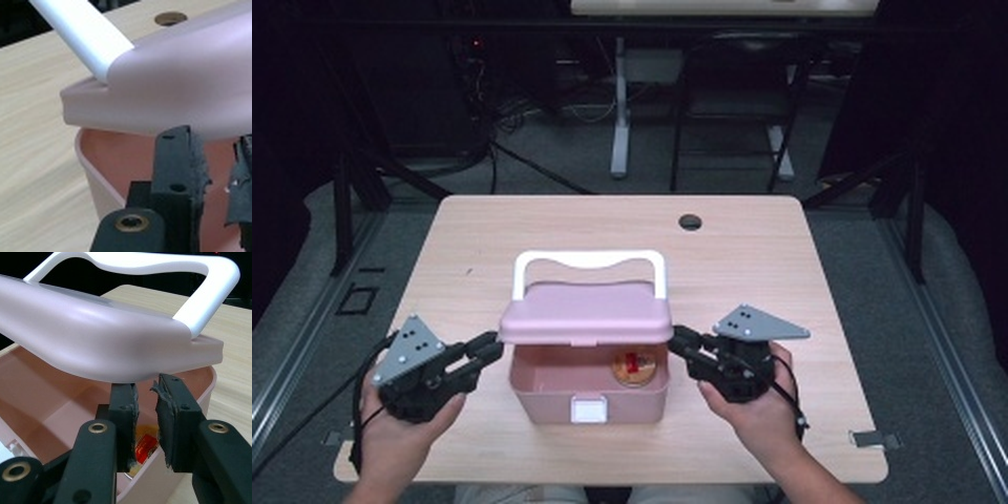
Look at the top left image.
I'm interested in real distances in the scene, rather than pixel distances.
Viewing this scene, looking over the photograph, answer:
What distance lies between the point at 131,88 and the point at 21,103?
357 millimetres

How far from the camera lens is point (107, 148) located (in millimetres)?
250

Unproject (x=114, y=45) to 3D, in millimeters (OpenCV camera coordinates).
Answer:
(-4, -31, 158)

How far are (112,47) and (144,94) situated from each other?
3.3 centimetres

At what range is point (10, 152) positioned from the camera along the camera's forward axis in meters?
0.41

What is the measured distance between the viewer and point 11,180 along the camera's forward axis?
0.39 m

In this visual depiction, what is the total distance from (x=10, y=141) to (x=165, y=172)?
367mm

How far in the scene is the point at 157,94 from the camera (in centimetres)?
12.5

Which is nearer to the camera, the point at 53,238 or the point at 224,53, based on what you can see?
the point at 224,53

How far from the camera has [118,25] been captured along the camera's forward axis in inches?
23.89

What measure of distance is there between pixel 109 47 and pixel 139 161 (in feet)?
0.38

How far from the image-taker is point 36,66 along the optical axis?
1.763ft

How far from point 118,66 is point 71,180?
0.808ft

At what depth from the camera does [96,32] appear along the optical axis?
0.17 meters

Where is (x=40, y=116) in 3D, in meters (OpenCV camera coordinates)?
(-0.090, -0.010, 0.453)

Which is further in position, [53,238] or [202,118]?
[53,238]

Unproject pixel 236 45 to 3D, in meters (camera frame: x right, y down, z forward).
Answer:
(0.025, -0.018, 0.091)

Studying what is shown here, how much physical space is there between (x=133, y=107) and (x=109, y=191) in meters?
0.06

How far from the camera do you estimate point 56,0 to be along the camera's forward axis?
179mm

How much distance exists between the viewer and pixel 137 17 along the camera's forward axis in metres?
0.62
